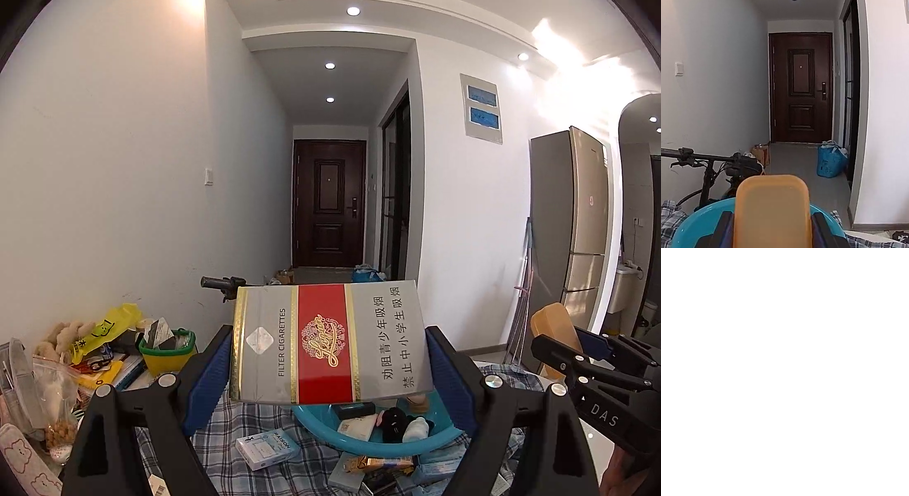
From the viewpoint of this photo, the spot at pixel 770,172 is 2.9 m away.
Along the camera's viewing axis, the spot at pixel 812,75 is 4.1 m out.
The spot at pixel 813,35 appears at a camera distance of 4.0 m.
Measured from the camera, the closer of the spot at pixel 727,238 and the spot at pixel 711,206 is the spot at pixel 727,238.
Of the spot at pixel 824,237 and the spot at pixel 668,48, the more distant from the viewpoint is the spot at pixel 668,48.
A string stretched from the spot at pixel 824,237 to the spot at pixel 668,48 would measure 1.5 m.
